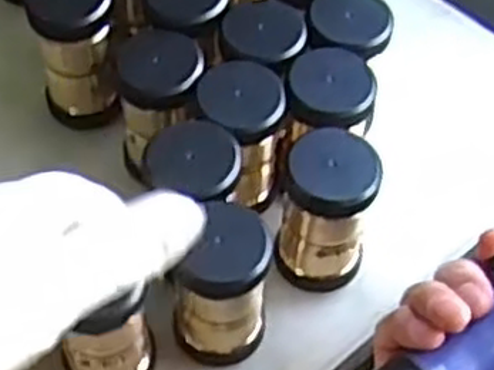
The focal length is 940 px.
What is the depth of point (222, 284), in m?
0.42
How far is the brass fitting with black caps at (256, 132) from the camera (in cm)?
48.9
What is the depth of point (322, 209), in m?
0.45
